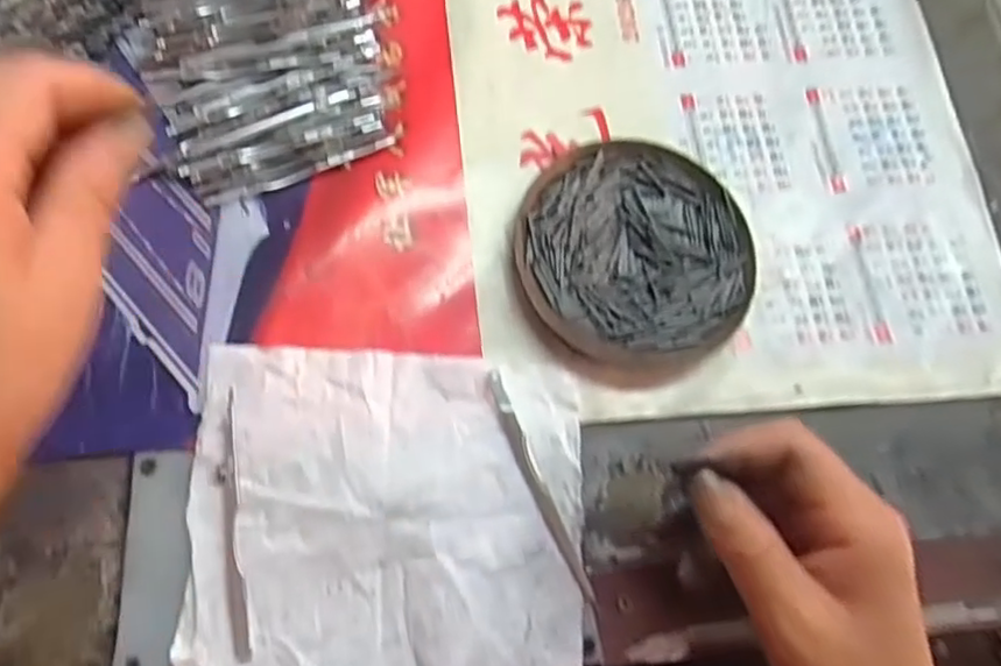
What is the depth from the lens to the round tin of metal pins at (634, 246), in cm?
38.2
